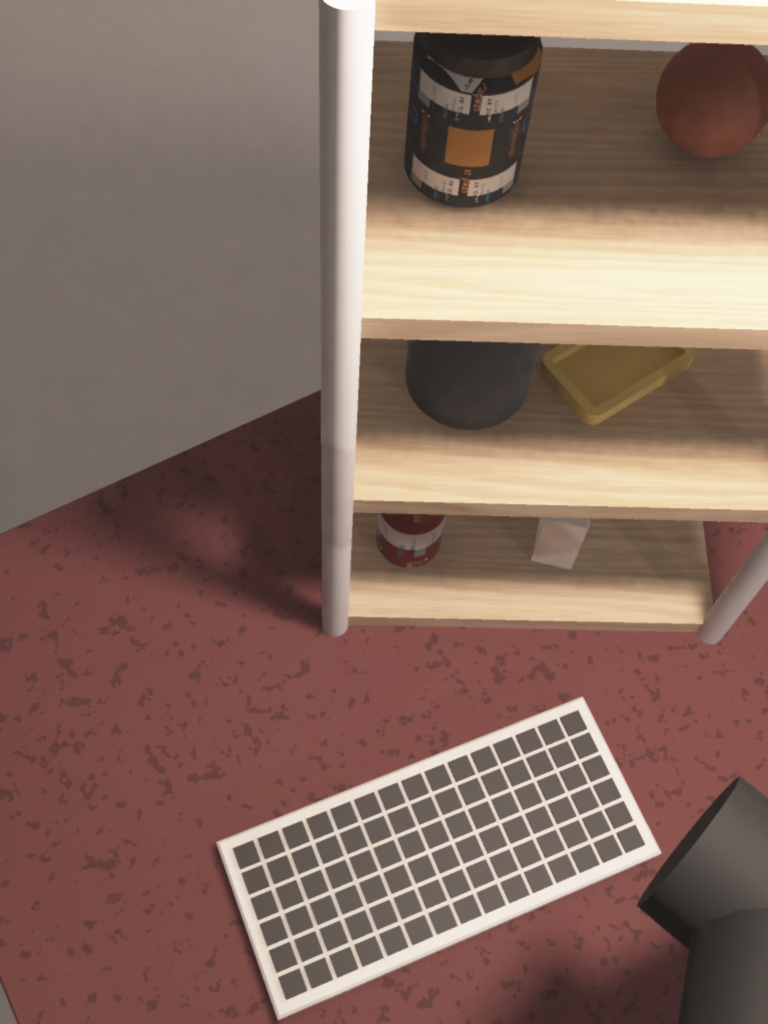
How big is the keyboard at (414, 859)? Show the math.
Actual span ≈ 29.9 cm
Endpoints: (247, 931), (620, 772)
Apparent span = √((620 − 247)² + (931 − 772)²) = 405 px
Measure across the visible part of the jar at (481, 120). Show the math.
Actual span ≈ 6.0 cm
Endpoints: (408, 114), (528, 124)
Apparent span = √((528 − 408)² + (124 − 114)²) = 120 px
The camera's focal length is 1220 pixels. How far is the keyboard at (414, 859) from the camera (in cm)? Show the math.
Distance from the camera = focal length × actual span / apparent span = 1220 × 29.9 / 405 = 90.1 cm
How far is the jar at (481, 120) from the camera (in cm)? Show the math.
Distance from the camera = focal length × actual span / apparent span = 1220 × 6.0 / 120 = 61.0 cm
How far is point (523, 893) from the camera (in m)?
0.882
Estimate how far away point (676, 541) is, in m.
1.017
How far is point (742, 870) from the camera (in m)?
0.567
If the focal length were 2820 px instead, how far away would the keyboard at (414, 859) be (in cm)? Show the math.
Distance from the camera = focal length × actual span / apparent span = 2820 × 29.9 / 405 = 208.2 cm
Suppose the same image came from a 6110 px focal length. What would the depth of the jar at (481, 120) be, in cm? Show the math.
Distance from the camera = focal length × actual span / apparent span = 6110 × 6.0 / 120 = 305.5 cm
